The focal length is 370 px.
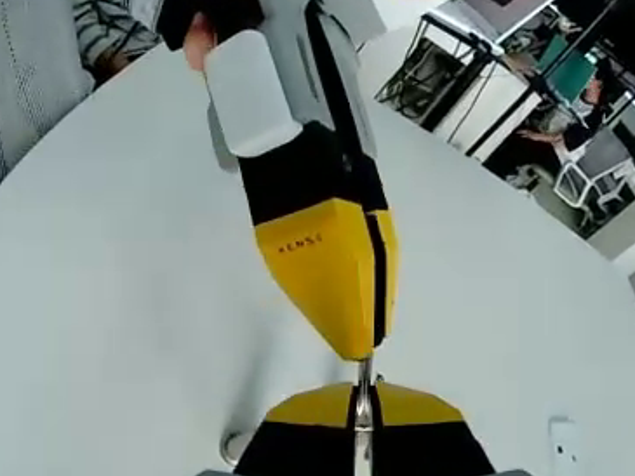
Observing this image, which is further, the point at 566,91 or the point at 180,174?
the point at 566,91

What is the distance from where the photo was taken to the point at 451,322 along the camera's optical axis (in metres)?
0.334

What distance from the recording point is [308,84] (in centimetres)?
9.8

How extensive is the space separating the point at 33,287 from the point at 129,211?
0.094 m

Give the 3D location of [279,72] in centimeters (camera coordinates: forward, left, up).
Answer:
(8.9, 1.1, 4.3)

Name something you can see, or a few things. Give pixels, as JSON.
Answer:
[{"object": "cotter pin", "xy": [362, 409]}]

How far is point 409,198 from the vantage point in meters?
0.423

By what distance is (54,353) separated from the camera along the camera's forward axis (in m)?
0.168

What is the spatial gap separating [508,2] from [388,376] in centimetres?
65.8

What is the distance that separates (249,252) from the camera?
278 millimetres

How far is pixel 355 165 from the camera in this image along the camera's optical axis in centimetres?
12.9

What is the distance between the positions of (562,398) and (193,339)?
414 mm

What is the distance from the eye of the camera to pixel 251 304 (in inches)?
9.98

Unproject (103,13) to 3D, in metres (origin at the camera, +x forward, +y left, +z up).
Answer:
(0.630, 0.512, 0.511)

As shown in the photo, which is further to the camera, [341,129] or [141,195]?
[141,195]

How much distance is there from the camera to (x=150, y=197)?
0.865 ft

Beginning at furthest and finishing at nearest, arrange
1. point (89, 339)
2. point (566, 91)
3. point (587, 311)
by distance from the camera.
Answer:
1. point (566, 91)
2. point (587, 311)
3. point (89, 339)

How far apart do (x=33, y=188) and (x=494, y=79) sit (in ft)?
6.848
